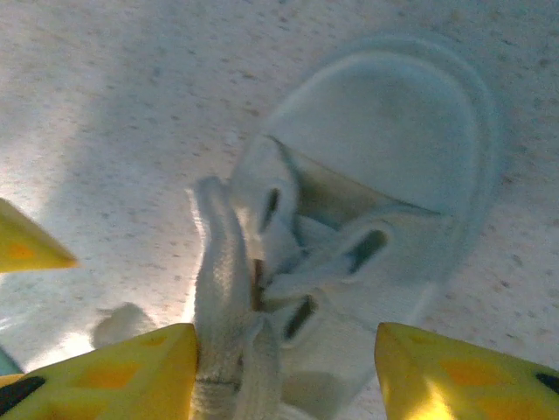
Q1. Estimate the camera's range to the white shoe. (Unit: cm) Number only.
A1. 10.9

